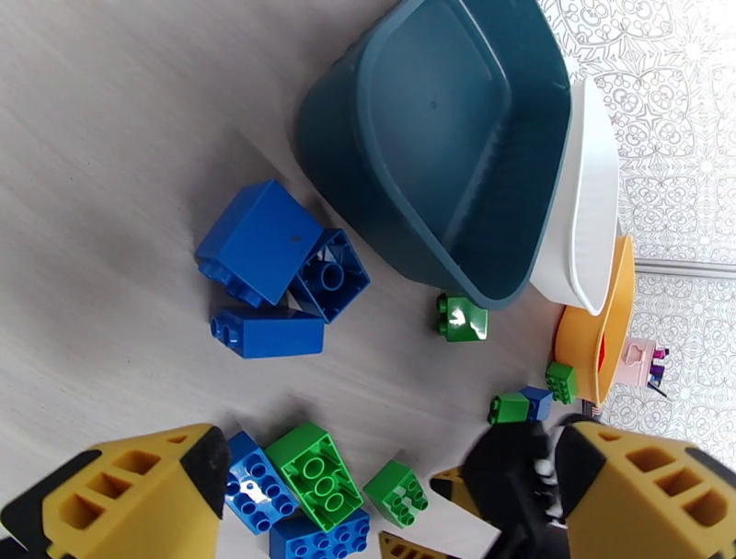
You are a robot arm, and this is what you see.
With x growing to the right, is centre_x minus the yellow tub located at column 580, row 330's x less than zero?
yes

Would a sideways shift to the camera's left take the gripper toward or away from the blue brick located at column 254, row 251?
toward

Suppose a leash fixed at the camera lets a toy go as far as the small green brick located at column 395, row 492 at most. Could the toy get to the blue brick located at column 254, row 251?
yes

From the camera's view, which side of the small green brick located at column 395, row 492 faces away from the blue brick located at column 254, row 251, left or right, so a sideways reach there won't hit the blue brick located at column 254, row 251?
right

